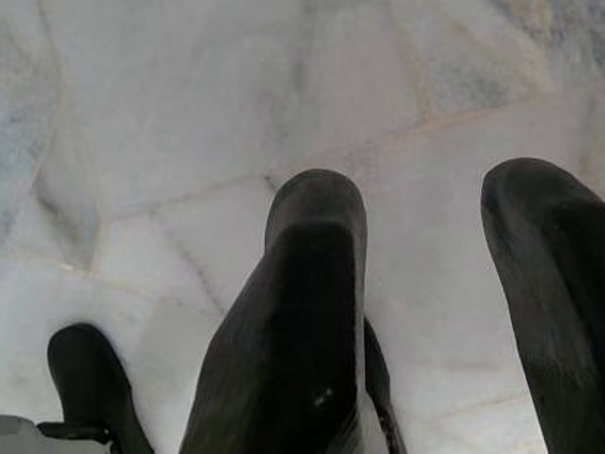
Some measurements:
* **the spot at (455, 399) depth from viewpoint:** 0.642 meters.
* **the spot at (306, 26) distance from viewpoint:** 0.644 meters.
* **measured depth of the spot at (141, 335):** 0.674 meters.
